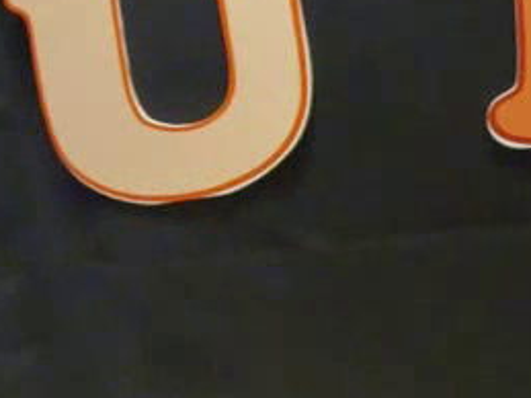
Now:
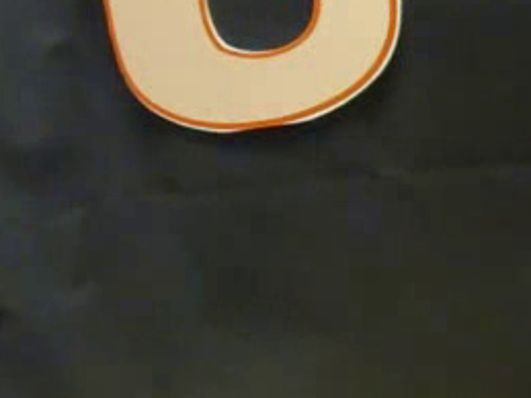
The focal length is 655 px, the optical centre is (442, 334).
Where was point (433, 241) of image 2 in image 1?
[350, 306]
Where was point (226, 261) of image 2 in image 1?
[156, 327]
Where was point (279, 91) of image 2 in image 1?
[200, 164]
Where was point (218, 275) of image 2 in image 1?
[148, 340]
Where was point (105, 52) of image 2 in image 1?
[38, 122]
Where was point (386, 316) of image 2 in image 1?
[309, 379]
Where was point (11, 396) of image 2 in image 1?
out of view
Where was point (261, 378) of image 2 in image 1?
out of view
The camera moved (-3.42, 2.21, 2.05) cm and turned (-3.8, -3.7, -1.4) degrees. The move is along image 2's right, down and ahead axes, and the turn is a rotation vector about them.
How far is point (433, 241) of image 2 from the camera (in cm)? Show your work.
Match in image 1: (350, 306)
Lens distortion: too large to triangulate
Depth: about 55.0 cm
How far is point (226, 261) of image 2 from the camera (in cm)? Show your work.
Match in image 1: (156, 327)
Lens distortion: too large to triangulate
Depth: about 56.6 cm
